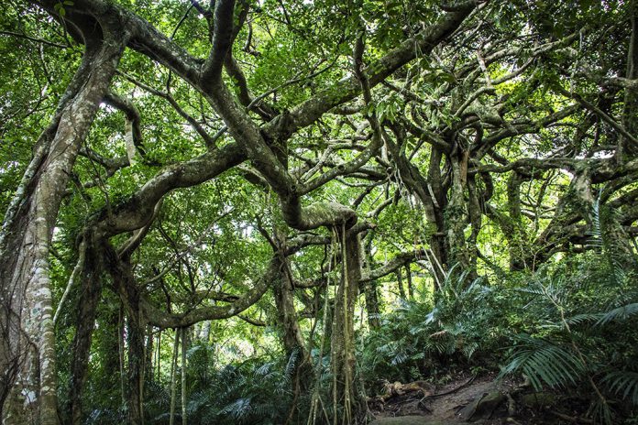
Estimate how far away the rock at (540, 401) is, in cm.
366.8
